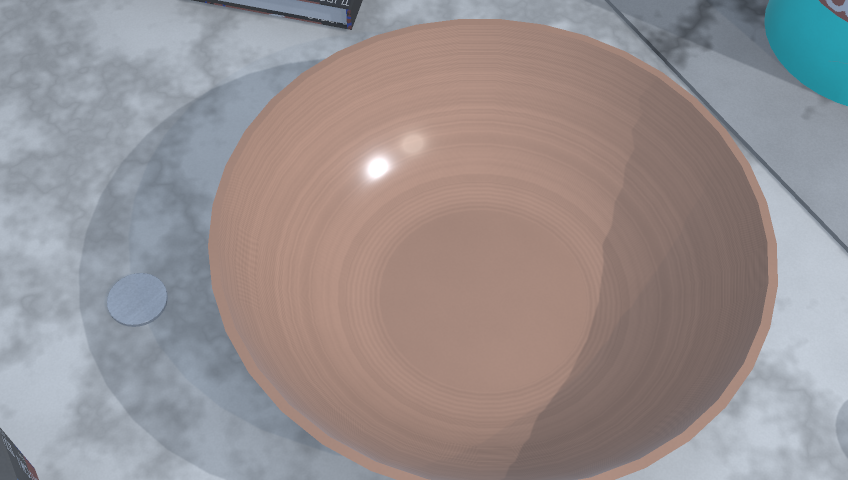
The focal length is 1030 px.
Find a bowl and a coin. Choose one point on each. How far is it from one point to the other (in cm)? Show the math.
Bowl: pixel (493, 255), depth ≈ 38.4 cm
Coin: pixel (137, 299), depth ≈ 37.4 cm
Difference across the image ≈ 13.0 cm
Depth difference = 38.4 - 37.4 = 1.0 cm
Distance = sqrt(difference across the image^2 + depth difference^2) = sqrt(13.0^2 + 1.0^2) = 13.0 cm
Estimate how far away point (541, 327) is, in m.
0.368
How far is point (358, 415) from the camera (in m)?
0.333
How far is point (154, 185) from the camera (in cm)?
40.3
